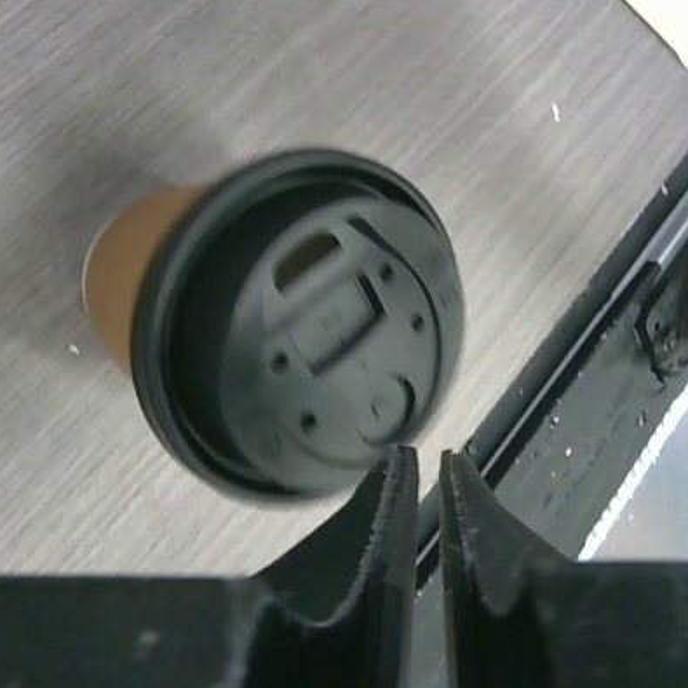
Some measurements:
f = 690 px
Measured from the fingertips, the black lid at (296, 319) is 4 cm away.
